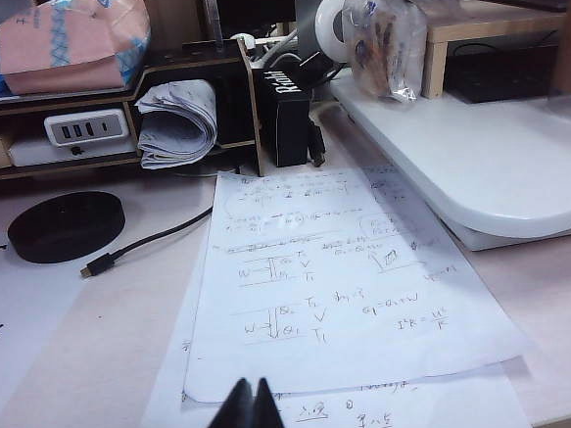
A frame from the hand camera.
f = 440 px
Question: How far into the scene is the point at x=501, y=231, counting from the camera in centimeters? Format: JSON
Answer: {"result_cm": 30.9}

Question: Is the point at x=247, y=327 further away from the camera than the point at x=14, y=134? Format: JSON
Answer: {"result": false}

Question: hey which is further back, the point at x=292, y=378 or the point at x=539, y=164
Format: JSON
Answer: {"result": "point at x=539, y=164"}

